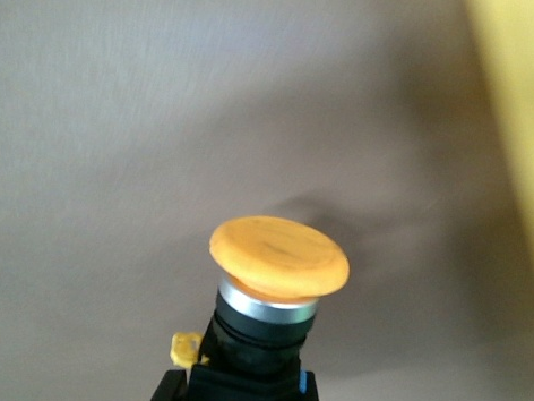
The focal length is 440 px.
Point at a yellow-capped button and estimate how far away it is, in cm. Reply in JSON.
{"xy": [282, 258], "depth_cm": 12.1}
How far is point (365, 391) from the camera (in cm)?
18.7
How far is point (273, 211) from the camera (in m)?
0.165
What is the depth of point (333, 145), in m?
0.153
